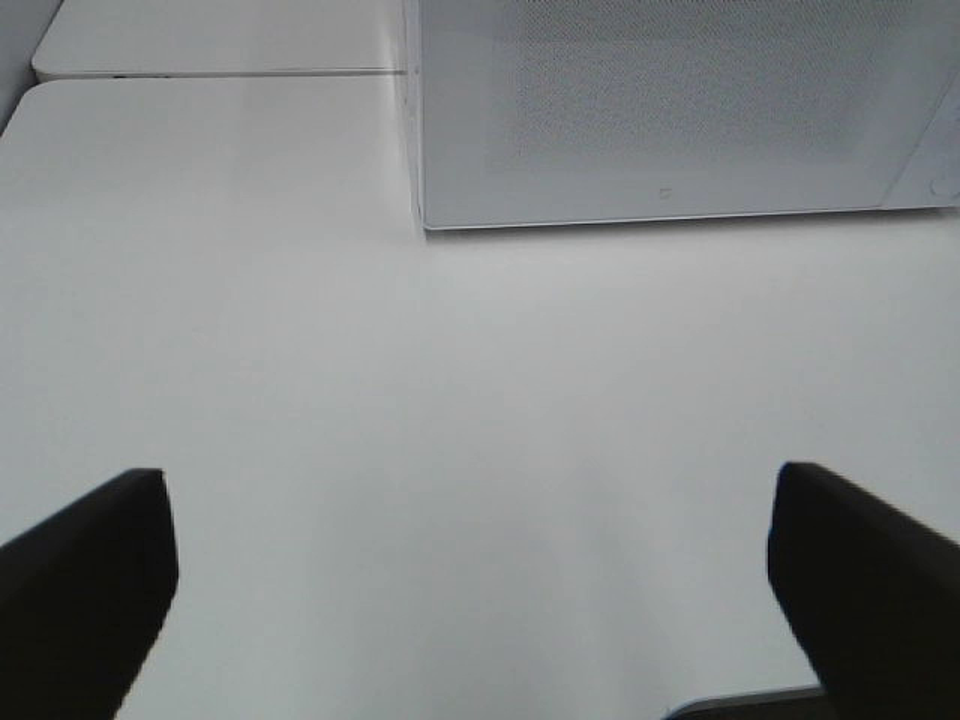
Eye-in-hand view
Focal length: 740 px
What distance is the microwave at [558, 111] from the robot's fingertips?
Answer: Approximately 356 millimetres.
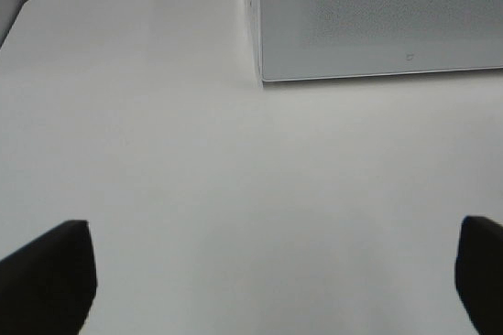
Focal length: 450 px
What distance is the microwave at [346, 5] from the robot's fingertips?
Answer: Approximately 351 millimetres.
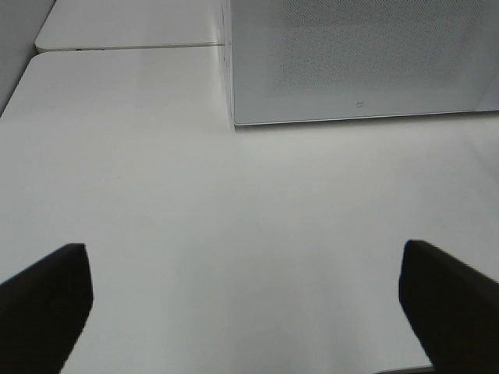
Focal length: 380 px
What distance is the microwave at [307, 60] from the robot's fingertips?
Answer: Approximately 352 millimetres.
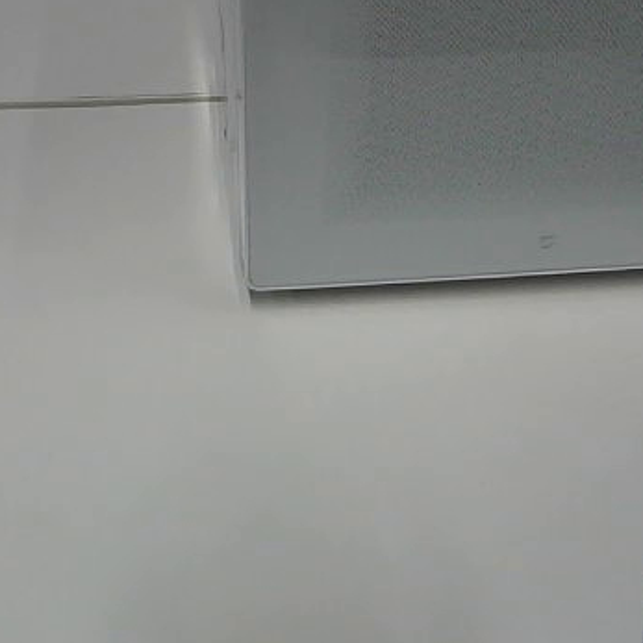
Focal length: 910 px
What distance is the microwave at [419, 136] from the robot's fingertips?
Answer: Approximately 352 millimetres.
